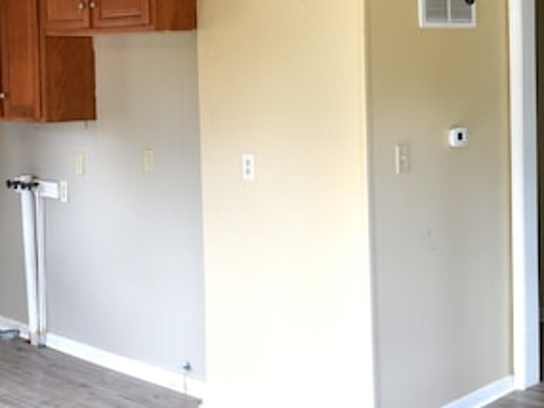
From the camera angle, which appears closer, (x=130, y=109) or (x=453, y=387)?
(x=453, y=387)

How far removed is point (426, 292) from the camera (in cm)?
436

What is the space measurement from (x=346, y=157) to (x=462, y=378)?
1.27 meters

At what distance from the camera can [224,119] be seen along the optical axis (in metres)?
4.62

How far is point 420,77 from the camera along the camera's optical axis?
13.9 feet

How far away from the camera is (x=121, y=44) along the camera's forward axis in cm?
536

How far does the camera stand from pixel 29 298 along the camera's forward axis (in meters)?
6.22

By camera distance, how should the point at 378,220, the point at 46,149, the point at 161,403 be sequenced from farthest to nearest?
the point at 46,149 > the point at 161,403 > the point at 378,220

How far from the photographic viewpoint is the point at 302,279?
4.35 metres

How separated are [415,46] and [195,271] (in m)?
1.64

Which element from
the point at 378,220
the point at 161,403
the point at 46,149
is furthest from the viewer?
the point at 46,149

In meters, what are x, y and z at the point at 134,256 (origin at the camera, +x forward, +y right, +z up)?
(5.45, -0.72, -0.28)

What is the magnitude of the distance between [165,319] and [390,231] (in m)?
1.62

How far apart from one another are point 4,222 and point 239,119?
2.56m

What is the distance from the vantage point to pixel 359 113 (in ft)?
13.2

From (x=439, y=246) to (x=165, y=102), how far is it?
162cm

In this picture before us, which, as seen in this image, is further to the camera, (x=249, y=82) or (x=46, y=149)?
(x=46, y=149)

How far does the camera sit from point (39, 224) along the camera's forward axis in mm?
6178

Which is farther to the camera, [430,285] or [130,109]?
[130,109]

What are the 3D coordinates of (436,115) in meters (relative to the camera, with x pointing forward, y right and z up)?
(4.35, 0.72, 0.39)

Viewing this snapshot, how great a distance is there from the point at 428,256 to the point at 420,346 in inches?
15.6

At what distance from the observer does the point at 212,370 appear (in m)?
4.89

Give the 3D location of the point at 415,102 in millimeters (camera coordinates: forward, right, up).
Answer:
(4232, 612, 438)
